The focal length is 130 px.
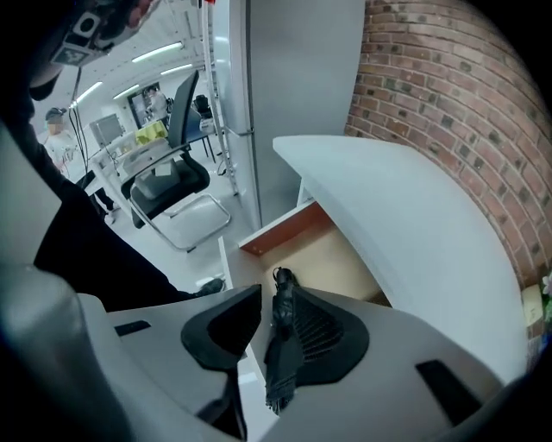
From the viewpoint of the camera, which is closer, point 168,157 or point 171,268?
point 168,157

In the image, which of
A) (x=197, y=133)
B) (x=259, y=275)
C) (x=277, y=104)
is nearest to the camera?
(x=259, y=275)

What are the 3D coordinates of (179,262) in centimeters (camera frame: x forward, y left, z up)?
(82.0, 71.2, -30.8)

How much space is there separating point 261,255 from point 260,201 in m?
0.396

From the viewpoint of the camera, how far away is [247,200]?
71.8 centimetres

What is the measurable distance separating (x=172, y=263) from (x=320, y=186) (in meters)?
1.143

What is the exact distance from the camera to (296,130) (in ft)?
1.555

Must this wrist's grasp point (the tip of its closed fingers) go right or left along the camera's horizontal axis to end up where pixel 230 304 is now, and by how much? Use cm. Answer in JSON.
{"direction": "left", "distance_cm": 2.2}

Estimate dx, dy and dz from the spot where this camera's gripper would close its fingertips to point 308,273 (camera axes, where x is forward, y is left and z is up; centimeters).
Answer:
(18.5, -8.5, -6.9)

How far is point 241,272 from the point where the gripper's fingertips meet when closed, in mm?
166

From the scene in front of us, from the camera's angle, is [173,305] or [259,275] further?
[259,275]

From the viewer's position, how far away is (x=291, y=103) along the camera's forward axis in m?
0.378

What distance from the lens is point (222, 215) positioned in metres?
1.048

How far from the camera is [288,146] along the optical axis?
17.3cm

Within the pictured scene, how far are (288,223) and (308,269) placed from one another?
0.122 m

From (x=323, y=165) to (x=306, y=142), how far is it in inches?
3.00

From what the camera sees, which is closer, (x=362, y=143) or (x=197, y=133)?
(x=362, y=143)

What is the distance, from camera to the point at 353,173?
13.3 cm

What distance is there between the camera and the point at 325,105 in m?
0.424

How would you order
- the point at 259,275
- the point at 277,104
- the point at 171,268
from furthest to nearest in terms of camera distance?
1. the point at 171,268
2. the point at 277,104
3. the point at 259,275

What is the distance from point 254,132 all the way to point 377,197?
0.467 meters

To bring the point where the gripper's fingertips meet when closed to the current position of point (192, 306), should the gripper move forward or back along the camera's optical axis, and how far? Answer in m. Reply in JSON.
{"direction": "back", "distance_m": 0.042}

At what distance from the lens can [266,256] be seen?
0.356 meters

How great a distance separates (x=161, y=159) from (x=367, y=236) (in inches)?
26.46

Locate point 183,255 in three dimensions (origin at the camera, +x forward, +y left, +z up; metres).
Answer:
(0.850, 0.698, -0.261)

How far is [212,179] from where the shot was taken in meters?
1.371

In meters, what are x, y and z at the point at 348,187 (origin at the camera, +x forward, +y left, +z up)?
(0.114, -0.071, 0.033)
